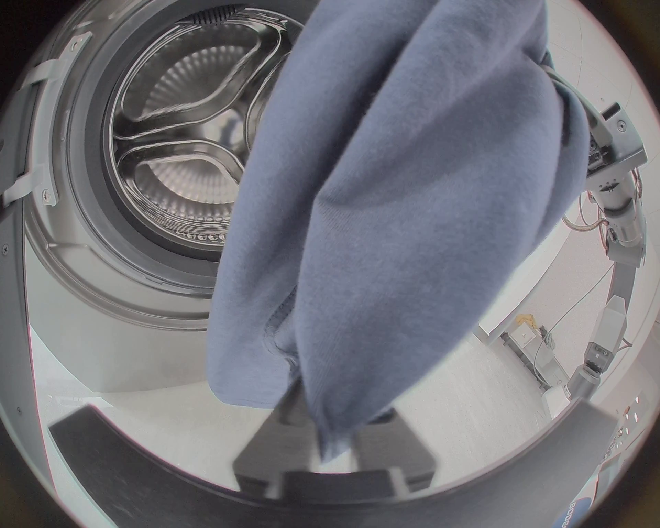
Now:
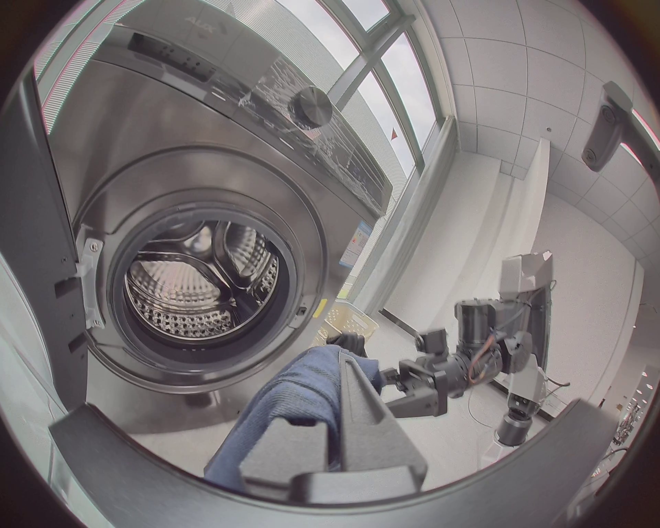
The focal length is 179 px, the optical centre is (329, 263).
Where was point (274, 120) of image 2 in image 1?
out of view
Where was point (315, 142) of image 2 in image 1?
out of view
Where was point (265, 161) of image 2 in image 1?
out of view
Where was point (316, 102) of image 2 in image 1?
out of view
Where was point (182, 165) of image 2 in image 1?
out of view
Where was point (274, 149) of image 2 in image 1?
out of view
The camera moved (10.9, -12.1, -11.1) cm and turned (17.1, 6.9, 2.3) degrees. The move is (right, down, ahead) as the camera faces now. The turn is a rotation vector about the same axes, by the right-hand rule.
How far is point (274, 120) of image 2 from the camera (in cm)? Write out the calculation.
Same point in image 1: out of view, so can't triangulate
Depth by eye: about 18.1 cm
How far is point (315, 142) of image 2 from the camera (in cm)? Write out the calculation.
Same point in image 1: out of view, so can't triangulate
Depth by eye: about 22.7 cm
